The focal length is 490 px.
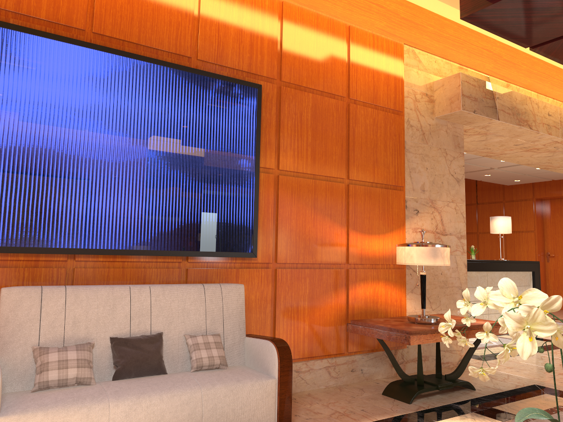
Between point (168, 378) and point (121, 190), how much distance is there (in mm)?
1297

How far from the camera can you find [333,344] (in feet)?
14.3

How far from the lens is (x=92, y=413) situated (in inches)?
99.5

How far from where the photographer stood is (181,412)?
2.77 m

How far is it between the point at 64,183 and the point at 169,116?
899 mm

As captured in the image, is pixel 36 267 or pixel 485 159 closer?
pixel 36 267

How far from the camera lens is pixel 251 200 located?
3.97 m

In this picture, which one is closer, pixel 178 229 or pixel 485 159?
pixel 178 229

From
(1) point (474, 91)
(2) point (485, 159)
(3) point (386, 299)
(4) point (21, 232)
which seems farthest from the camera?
(2) point (485, 159)

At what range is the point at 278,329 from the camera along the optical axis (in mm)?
4050

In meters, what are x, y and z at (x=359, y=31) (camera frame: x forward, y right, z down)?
(4.91, 0.78, -1.61)

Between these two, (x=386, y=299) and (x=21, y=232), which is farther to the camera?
(x=386, y=299)

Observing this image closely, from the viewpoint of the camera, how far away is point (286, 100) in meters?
4.32

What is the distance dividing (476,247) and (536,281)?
4.30m

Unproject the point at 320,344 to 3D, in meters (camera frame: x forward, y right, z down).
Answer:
(4.27, 0.34, 1.34)

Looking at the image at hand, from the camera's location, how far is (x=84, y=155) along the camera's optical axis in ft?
10.8

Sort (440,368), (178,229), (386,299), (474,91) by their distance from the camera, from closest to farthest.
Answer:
(178,229), (440,368), (386,299), (474,91)

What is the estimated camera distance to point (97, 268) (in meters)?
3.31

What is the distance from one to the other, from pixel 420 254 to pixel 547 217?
9748 millimetres

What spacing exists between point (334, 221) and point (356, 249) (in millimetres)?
366

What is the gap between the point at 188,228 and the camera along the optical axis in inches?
143

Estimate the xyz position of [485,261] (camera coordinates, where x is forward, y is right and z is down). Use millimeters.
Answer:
(8252, 3450, 1191)

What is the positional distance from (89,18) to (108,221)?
4.77 ft
